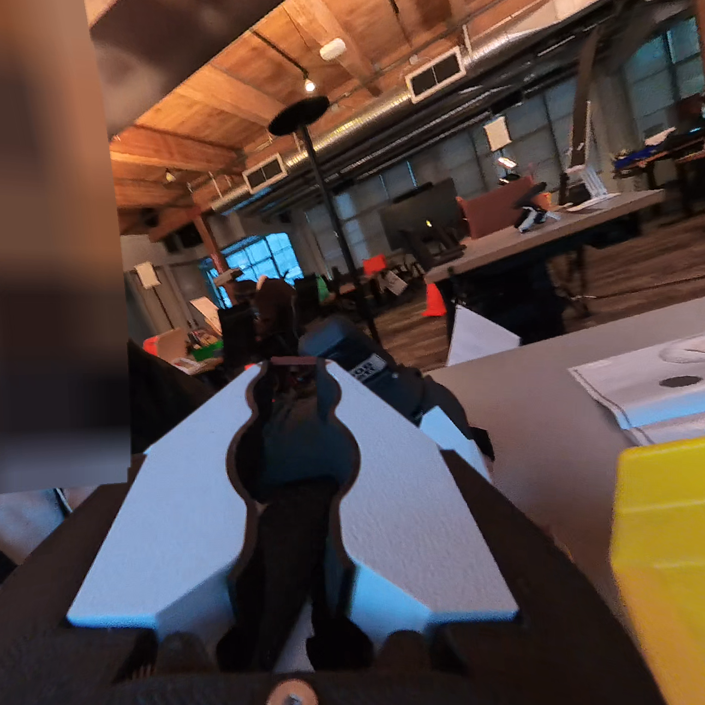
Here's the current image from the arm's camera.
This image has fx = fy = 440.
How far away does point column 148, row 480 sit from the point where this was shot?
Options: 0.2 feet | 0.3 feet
0.3 feet
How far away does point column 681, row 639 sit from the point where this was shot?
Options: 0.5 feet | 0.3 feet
0.5 feet
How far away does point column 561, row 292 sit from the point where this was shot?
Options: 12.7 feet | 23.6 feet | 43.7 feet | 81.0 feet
12.7 feet
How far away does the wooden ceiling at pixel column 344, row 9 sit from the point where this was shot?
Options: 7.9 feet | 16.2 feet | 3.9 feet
16.2 feet
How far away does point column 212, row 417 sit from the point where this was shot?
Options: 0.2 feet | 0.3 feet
0.3 feet
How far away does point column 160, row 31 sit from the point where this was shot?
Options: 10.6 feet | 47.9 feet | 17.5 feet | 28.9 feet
10.6 feet
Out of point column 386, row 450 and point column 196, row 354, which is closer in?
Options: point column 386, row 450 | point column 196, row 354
point column 386, row 450
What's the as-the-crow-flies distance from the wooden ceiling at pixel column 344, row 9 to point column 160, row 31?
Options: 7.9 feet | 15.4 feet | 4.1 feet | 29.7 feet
7.9 feet
